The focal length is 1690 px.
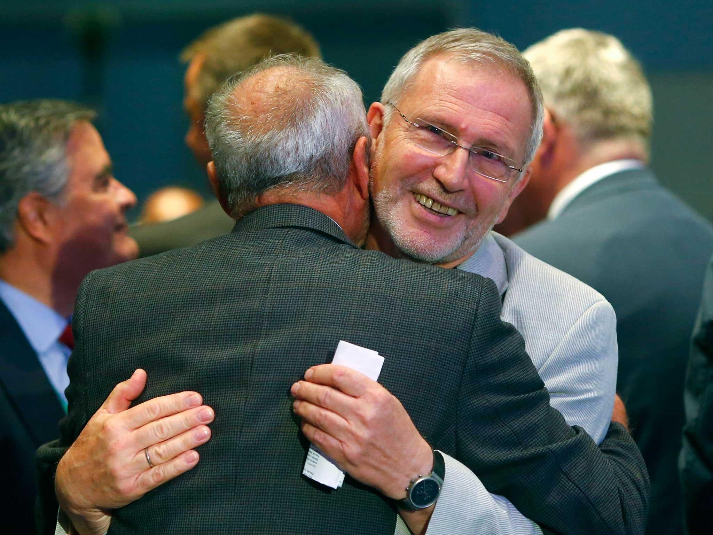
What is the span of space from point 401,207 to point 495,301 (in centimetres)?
94

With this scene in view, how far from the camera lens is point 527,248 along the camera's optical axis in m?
5.76

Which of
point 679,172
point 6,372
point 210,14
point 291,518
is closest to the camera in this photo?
point 291,518

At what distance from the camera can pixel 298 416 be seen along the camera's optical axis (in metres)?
3.16

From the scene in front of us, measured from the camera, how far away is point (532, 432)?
324cm

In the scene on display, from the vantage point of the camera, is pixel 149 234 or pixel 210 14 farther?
pixel 210 14

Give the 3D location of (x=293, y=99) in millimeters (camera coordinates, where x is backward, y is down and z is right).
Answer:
(-3572, -355, -133)

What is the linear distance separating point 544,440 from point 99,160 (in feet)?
11.1

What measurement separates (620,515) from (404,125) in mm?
1374

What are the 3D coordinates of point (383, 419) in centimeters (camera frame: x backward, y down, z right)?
(-305, 27, 5)

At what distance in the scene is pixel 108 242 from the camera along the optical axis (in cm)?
625

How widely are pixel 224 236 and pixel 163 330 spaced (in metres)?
0.32

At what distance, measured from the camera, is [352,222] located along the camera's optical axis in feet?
12.6

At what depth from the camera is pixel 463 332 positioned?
3205 millimetres

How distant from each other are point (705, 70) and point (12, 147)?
5294 mm

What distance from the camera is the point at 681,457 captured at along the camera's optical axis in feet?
16.3

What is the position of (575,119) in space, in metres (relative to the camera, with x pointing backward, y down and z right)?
(-6.62, -0.58, 0.86)

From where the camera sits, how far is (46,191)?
19.6 feet

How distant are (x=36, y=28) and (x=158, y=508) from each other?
12289 mm

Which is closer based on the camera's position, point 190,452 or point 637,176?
point 190,452

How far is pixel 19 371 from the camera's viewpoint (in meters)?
5.20

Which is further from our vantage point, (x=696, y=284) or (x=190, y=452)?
(x=696, y=284)

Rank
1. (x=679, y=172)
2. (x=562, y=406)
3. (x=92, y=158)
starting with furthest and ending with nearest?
(x=679, y=172)
(x=92, y=158)
(x=562, y=406)
